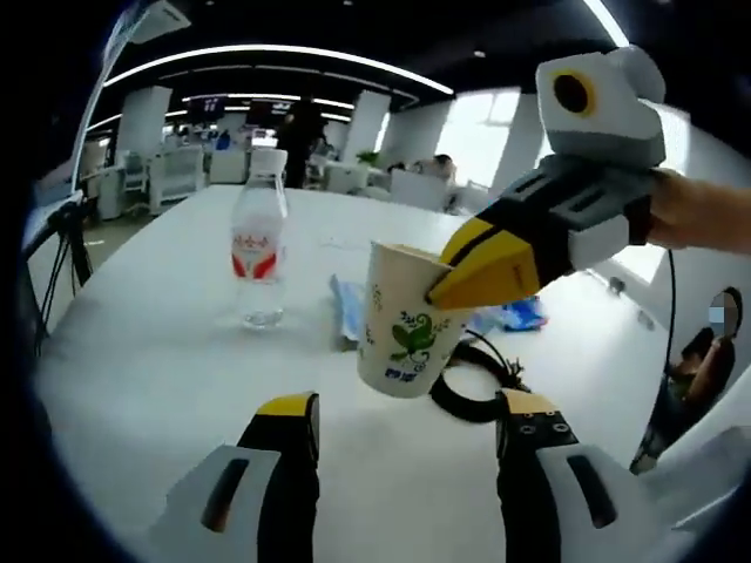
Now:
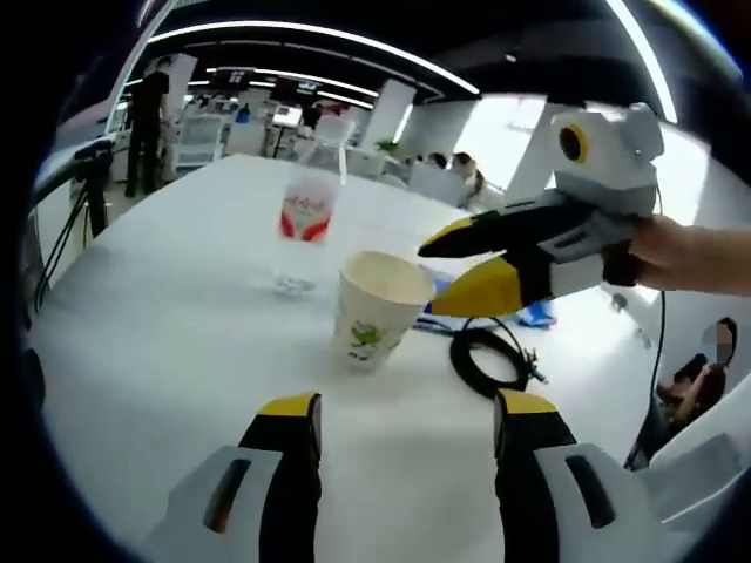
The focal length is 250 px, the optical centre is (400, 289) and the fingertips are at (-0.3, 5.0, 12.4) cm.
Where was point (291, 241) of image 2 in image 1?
[245, 280]
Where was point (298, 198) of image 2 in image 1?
[242, 238]
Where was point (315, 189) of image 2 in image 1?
[256, 226]
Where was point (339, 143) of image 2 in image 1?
[276, 174]
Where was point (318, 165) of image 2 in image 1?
[256, 201]
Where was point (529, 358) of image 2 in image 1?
[513, 370]
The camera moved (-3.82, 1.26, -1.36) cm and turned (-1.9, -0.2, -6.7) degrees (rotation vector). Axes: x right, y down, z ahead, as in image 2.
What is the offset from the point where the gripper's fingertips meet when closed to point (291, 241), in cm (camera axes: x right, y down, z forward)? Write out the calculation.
Match in image 1: (245, 280)
Lens distortion: too large to triangulate
Depth ≈ 20.6 cm
Right of the camera ≈ -9.8 cm
Down from the camera ≈ -4.4 cm
Offset = (right, down, depth) - fingertips = (-9.8, -4.4, 20.6) - (-0.3, 5.0, 12.4) = (-9.5, -9.4, 8.2) cm
Would closing now pinch that exact spot? no
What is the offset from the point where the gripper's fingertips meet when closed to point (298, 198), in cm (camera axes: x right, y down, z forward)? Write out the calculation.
Match in image 1: (242, 238)
Lens distortion: too large to triangulate
Depth ≈ 18.7 cm
Right of the camera ≈ -8.5 cm
Down from the camera ≈ -7.6 cm
Offset = (right, down, depth) - fingertips = (-8.5, -7.6, 18.7) - (-0.3, 5.0, 12.4) = (-8.2, -12.6, 6.3) cm
Would closing now pinch that exact spot? no
